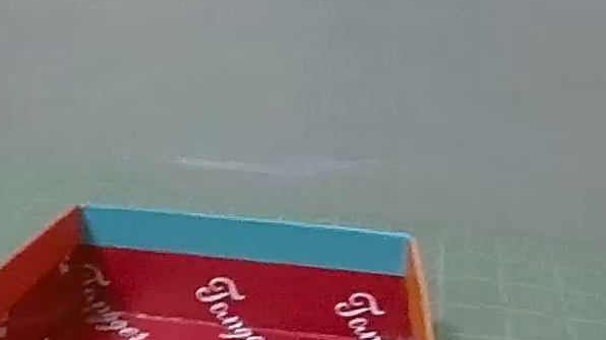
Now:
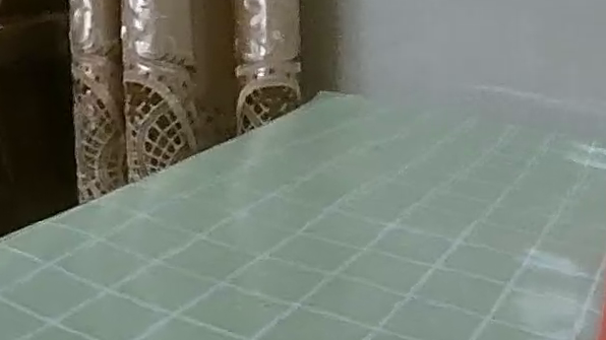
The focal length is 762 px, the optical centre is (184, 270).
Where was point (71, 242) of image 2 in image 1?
out of view
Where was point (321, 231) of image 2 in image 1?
out of view
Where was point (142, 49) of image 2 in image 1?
out of view
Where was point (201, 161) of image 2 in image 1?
out of view
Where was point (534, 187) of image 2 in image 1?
hidden
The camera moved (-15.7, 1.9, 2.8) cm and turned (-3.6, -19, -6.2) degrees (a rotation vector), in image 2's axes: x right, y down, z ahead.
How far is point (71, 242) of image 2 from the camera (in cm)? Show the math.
Same point in image 1: out of view, so can't triangulate
Estimated depth ≈ 37.5 cm
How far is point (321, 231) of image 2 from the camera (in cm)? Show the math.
Same point in image 1: out of view, so can't triangulate
Estimated depth ≈ 38.2 cm
